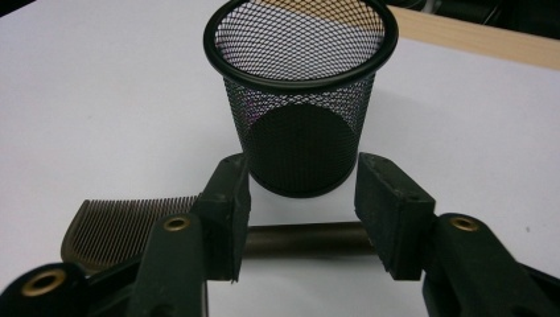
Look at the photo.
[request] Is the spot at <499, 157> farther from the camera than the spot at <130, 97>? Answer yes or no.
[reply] no
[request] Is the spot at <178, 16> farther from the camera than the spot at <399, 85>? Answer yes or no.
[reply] yes
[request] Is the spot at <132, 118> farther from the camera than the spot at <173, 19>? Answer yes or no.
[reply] no
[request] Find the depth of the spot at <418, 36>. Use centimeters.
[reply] It's 32.3 cm away.
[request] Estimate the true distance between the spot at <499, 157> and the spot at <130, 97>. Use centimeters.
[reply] roughly 30.0 cm
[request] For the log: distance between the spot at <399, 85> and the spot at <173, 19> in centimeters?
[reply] My estimate is 26.3 cm.
